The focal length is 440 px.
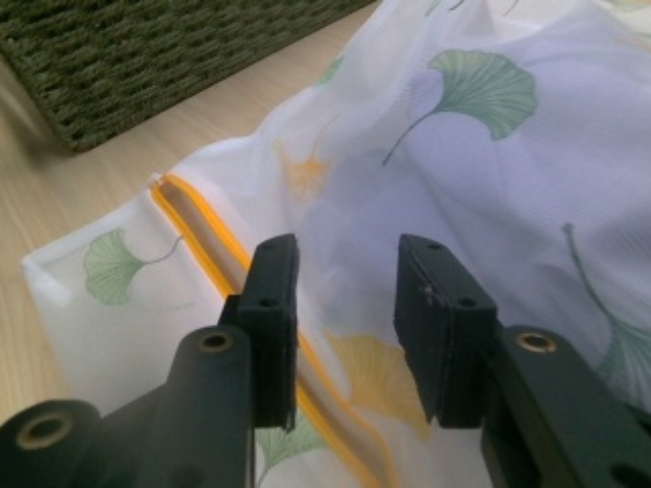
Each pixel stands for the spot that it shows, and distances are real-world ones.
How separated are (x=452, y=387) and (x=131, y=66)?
12.47 inches

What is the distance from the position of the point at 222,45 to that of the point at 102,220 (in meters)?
0.169

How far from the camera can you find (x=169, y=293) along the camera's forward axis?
0.222 meters

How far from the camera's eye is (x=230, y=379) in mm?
61

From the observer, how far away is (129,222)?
258 mm

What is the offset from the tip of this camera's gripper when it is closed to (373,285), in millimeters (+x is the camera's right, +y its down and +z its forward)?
(16, 11, 76)

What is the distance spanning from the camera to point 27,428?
5.3 cm

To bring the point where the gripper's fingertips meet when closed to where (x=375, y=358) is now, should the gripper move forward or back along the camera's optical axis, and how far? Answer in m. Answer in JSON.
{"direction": "forward", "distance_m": 0.066}

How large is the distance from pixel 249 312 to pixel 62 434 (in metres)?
0.032

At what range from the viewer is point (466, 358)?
0.246ft

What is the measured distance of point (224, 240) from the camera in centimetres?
23.1

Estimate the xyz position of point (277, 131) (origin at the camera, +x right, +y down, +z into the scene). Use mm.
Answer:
(-29, -67, 262)

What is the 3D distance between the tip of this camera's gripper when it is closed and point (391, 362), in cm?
7.7

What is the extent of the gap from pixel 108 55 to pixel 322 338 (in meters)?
0.245

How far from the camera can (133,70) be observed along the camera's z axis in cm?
30.8

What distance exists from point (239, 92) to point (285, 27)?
7.5 centimetres

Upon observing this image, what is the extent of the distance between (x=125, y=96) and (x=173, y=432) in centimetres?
31.8

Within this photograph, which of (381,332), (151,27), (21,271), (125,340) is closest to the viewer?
(381,332)

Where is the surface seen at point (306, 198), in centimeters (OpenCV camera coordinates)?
(-1.0, -2.3, 22.4)

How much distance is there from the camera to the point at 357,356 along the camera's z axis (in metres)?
0.182

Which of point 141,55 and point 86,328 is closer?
point 86,328

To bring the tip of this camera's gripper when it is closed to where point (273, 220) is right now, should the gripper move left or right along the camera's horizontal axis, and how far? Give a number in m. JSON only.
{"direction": "left", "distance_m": 0.032}

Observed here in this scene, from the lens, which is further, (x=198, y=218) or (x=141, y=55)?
(x=141, y=55)

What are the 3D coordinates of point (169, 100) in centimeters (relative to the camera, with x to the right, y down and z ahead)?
(-12.0, -11.0, 33.5)

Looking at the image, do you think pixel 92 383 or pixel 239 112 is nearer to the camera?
pixel 92 383

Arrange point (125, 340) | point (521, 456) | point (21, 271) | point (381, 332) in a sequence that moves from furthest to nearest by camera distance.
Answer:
point (21, 271)
point (125, 340)
point (381, 332)
point (521, 456)

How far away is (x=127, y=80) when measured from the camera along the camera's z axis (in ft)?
1.011
